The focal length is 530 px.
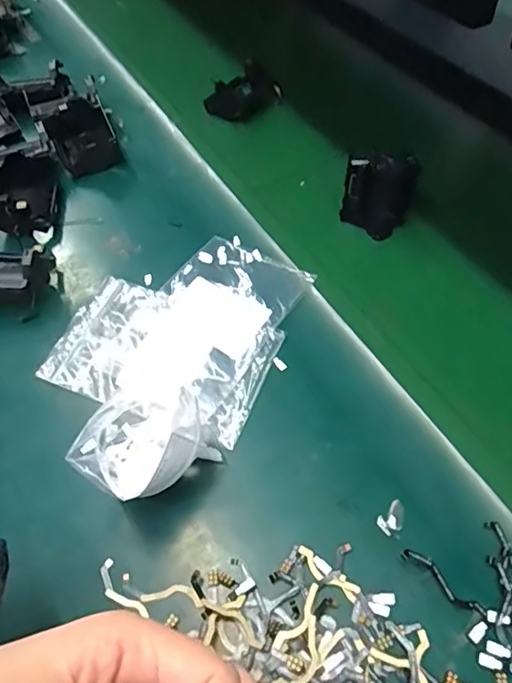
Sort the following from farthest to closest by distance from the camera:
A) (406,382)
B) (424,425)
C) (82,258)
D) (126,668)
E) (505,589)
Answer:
(82,258) → (406,382) → (424,425) → (505,589) → (126,668)

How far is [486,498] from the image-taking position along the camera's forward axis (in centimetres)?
30.8

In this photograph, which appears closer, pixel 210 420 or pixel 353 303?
pixel 210 420

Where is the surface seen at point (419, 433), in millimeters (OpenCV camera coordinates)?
(103, 58, 335)

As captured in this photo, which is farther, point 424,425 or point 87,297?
point 87,297

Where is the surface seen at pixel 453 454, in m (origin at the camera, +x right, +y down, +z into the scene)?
(0.121, 0.069, 0.325)

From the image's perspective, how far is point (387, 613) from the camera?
0.903 feet

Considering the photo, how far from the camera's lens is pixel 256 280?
0.406m

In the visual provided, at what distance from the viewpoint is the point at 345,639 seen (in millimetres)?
268

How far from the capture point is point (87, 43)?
62.2 centimetres

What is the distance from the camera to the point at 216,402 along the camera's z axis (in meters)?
0.353

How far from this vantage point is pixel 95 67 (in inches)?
24.21

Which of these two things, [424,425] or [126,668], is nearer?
[126,668]

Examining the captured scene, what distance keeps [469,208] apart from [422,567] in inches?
20.51

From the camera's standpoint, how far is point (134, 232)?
1.501 feet

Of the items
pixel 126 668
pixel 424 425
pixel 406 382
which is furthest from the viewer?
pixel 406 382

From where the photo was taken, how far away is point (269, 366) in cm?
36.9

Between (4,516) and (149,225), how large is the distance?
0.845 feet

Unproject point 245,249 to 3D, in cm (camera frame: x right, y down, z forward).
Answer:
(-0.9, -7.6, 43.3)

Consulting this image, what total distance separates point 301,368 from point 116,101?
39.4 cm

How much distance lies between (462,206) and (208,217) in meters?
0.378

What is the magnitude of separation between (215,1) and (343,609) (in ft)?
3.650

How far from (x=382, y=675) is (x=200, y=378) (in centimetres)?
19.9
